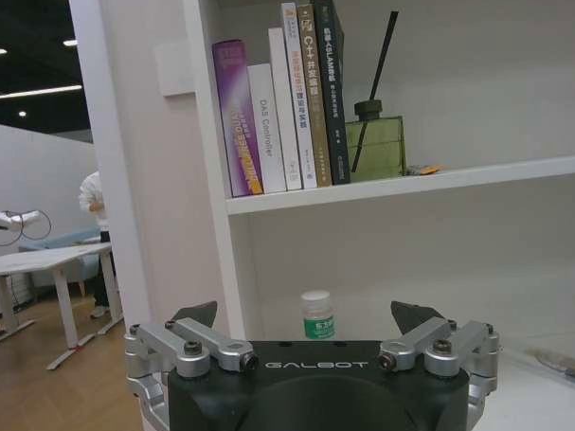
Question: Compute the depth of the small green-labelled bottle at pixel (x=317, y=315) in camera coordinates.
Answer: Approximately 489 millimeters.

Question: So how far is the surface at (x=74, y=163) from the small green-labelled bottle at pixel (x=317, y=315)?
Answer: Approximately 5622 millimeters.

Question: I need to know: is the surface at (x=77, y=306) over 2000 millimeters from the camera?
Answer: Yes.

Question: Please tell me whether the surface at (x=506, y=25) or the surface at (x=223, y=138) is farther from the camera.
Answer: The surface at (x=506, y=25).

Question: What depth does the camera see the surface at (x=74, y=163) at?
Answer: Approximately 5159 millimeters.

